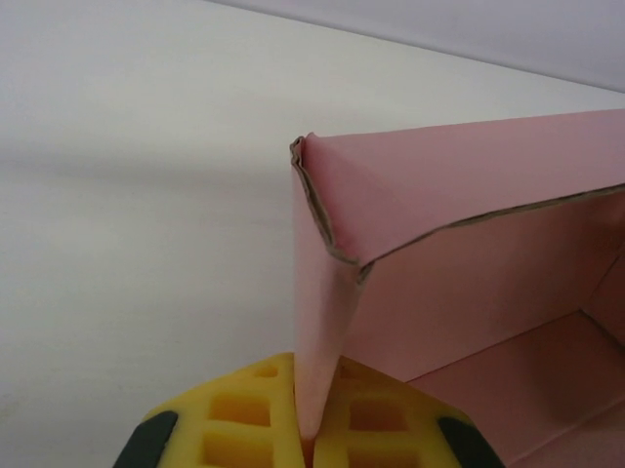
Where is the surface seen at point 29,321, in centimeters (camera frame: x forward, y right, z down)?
(18.5, -13.7, 4.3)

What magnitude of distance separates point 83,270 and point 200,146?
0.12 meters

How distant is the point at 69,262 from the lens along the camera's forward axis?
20.6 centimetres

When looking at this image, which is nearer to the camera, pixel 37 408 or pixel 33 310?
pixel 37 408

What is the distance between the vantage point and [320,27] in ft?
1.36

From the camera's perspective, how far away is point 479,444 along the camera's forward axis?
2.23 inches

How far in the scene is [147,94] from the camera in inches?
11.57

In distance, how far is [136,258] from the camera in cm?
21.7

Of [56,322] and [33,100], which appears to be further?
[33,100]

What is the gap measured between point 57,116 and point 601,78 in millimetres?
654

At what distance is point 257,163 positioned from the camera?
28.1 centimetres

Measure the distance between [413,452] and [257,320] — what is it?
16.4 cm

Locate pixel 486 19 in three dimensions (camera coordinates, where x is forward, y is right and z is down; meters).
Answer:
(0.454, 0.213, -0.257)

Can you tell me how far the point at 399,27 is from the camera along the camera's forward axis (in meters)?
0.46

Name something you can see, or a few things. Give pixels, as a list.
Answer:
- pink card (410, 263)

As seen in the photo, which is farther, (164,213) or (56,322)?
(164,213)

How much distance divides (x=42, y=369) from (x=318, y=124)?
251mm

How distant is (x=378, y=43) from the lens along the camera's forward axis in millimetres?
427
